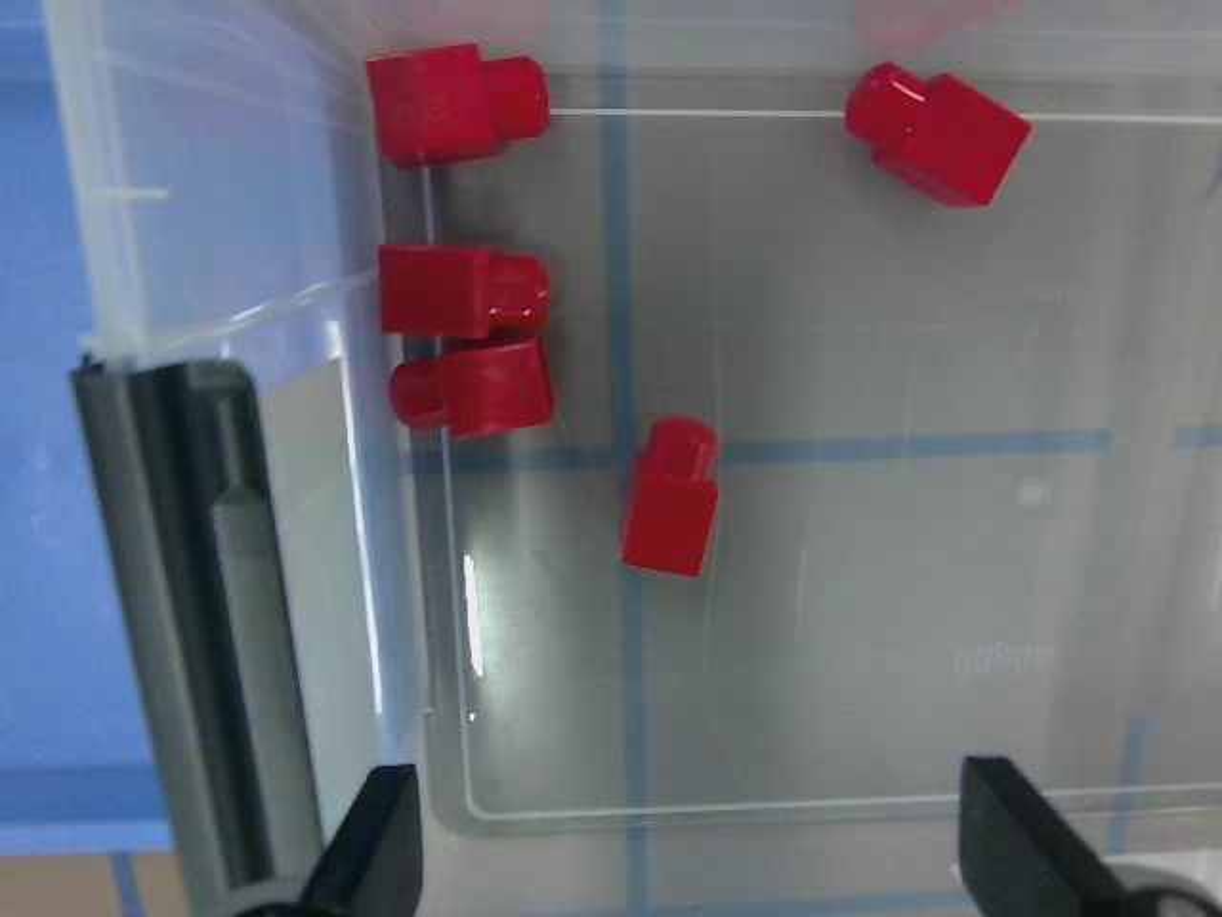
approx. length of the red block located at (940, 134) (centimeters):
5.9
the red block located at (940, 134) camera range (centimeters):
30.1
